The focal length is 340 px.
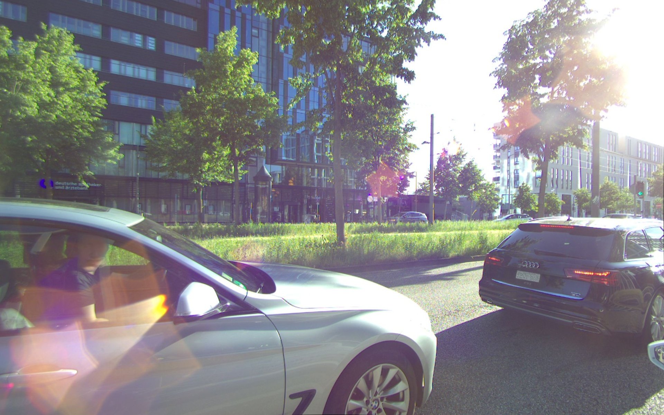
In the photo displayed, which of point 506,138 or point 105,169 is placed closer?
point 506,138

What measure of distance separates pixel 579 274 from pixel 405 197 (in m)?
40.9

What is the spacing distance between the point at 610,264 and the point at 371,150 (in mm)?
19035

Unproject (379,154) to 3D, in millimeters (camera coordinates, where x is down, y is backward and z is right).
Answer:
(-3856, -24373, 3198)

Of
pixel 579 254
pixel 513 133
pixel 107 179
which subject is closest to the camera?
pixel 579 254

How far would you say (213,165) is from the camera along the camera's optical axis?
102 feet

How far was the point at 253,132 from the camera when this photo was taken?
18959 millimetres

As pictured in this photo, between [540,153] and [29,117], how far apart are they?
21989 millimetres

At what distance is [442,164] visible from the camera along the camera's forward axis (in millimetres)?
42921

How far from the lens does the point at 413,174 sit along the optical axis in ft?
125

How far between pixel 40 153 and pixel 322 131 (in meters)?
24.9

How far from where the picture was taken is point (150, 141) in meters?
26.5

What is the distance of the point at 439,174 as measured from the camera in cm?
4312

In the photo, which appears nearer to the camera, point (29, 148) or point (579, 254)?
point (579, 254)

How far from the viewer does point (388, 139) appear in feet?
77.9

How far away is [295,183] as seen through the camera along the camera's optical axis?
48.1 metres

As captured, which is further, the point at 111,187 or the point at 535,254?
the point at 111,187

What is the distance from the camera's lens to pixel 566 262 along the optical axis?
3889mm

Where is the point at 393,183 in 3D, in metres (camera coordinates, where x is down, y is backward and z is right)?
(-2.88, -38.99, 6.69)

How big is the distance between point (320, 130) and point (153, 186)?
36.8 meters

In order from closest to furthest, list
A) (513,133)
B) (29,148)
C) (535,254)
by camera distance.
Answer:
(535,254)
(513,133)
(29,148)

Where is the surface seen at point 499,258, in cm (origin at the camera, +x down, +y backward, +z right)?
(64, -461, 223)

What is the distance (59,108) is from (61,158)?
3.38 metres
